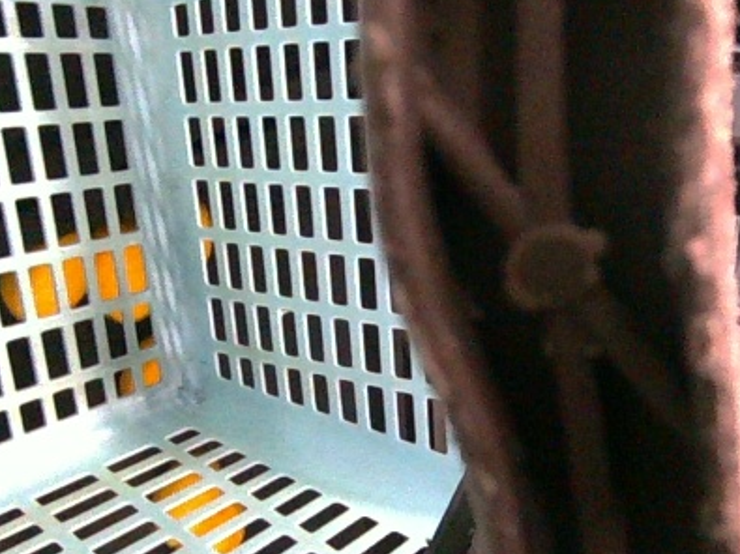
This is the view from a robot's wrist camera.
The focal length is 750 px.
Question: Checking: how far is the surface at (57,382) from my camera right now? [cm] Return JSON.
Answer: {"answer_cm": 32.8}

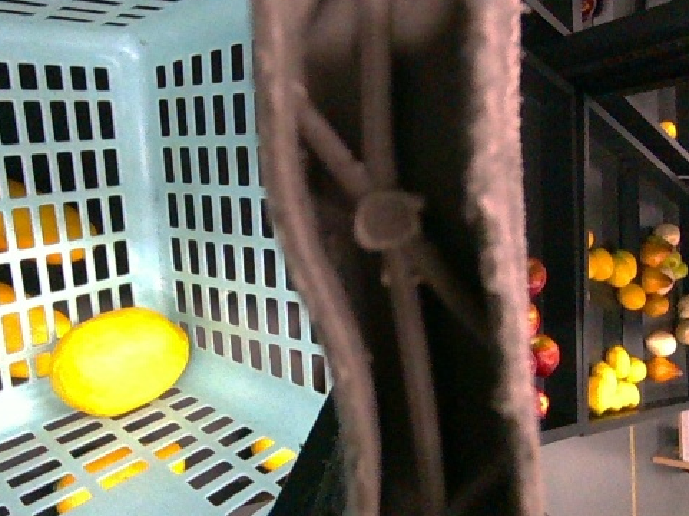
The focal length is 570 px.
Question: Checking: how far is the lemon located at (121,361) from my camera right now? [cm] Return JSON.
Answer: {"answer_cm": 31.7}

